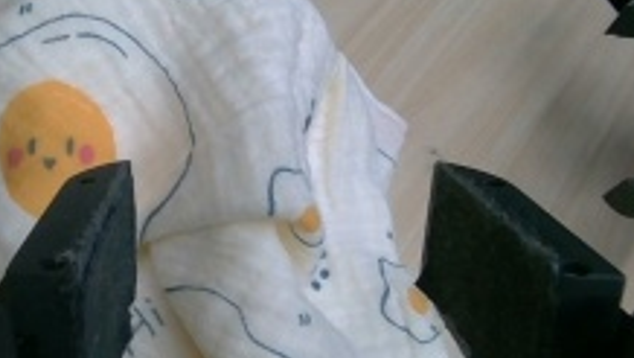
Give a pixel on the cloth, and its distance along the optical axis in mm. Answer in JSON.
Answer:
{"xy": [251, 245], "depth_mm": 153}

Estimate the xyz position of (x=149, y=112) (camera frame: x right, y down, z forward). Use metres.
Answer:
(-0.043, -0.017, 0.158)

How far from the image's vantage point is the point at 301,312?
15.4 cm

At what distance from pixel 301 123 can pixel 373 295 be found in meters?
0.07

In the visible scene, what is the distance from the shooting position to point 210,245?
0.504 ft

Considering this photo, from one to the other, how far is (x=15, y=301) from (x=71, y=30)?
100 mm

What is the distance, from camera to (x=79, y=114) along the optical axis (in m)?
0.15

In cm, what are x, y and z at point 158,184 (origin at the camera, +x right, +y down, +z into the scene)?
(-4.0, 0.1, 15.4)

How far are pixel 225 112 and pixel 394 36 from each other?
0.486 ft

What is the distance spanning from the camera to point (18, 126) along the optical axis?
0.456ft

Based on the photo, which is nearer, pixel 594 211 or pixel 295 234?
pixel 295 234

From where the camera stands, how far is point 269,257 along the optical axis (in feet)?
0.50

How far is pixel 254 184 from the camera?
5.91 inches

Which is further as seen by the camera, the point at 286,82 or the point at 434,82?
the point at 434,82

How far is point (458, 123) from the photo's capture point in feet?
0.94

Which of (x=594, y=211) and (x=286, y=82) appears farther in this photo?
(x=594, y=211)

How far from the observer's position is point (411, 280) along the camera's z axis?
218 millimetres

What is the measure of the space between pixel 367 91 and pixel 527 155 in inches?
4.00
